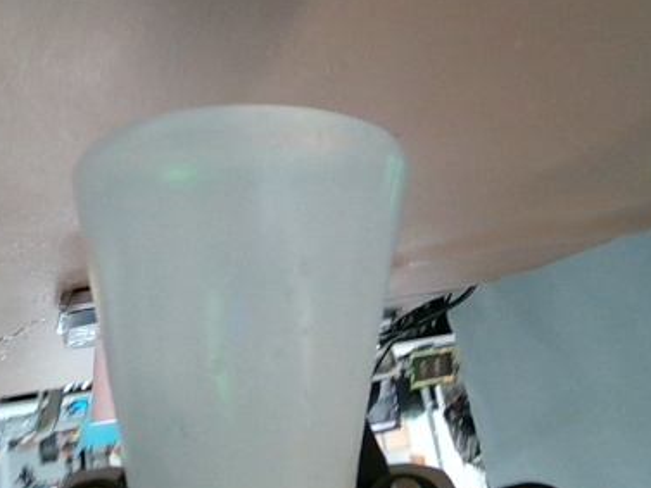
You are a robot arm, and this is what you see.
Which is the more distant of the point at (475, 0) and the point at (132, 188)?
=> The point at (475, 0)
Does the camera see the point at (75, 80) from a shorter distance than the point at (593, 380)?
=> Yes
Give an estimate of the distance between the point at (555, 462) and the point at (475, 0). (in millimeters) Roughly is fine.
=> ~1931 millimetres
